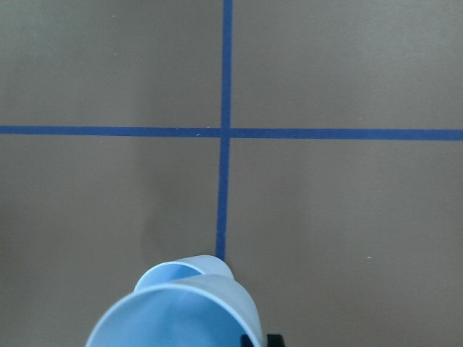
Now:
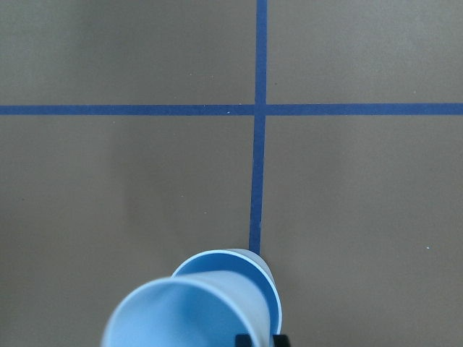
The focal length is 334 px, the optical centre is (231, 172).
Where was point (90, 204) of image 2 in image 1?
[79, 214]
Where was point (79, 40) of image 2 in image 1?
[70, 68]
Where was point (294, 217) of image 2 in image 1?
[254, 228]
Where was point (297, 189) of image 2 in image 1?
[256, 203]
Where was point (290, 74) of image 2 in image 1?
[251, 101]
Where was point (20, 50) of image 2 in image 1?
[19, 77]
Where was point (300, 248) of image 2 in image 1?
[258, 254]
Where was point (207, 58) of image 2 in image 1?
[180, 86]
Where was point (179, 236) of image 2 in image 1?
[156, 243]
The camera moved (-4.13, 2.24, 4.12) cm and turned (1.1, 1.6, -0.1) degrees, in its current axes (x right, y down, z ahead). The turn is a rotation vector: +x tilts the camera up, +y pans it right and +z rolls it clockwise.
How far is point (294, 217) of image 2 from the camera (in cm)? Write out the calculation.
Same point in image 1: (254, 228)
Lens distortion: small
With the camera's turn undone = (254, 228) rotated by (-1.1, -1.6, 0.1) degrees = (245, 235)
Disparity in x = 245 − 294 = -49 px
Pixels from centre = 245 − 231 = 14 px
Depth = (focal length × move right − pixels from centre × move ahead) / disparity = (334 × (-4.13) − 14 × 4.12) / (-49) = (-1379.42 − 57.68) / (-49) = -1437.1 / (-49) = 29.3 cm
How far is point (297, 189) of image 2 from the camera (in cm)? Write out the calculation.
Same point in image 1: (256, 203)
Lens distortion: small
With the camera's turn undone = (256, 203) rotated by (-1.1, -1.6, 0.1) degrees = (247, 209)
Disparity in x = 247 − 297 = -50 px
Pixels from centre = 247 − 231 = 16 px
Depth = (focal length × move right − pixels from centre × move ahead) / disparity = (334 × (-4.13) − 16 × 4.12) / (-50) = (-1379.42 − 65.92) / (-50) = -1445.34 / (-50) = 28.9 cm
